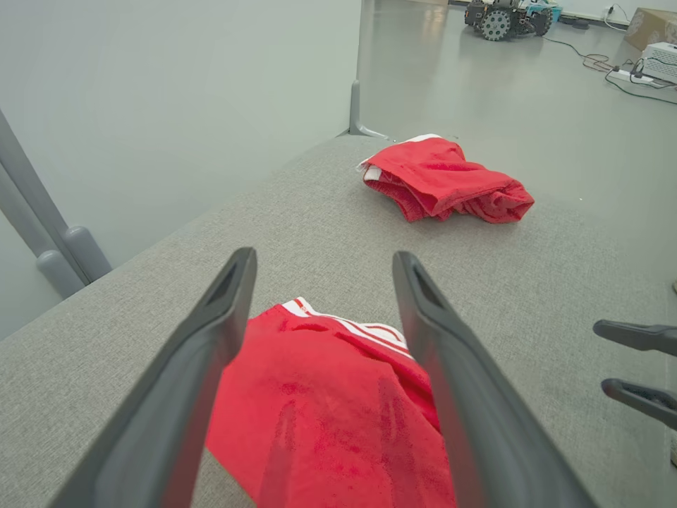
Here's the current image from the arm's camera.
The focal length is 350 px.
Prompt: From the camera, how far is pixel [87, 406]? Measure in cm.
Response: Approximately 22.0cm

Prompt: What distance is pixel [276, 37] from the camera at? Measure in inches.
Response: Approximately 28.9in

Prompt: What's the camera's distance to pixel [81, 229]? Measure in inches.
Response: Approximately 21.2in

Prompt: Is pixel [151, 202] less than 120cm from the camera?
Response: Yes

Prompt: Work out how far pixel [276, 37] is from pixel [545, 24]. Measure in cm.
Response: Approximately 260.9cm

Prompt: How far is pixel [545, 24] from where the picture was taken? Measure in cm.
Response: Approximately 243.0cm

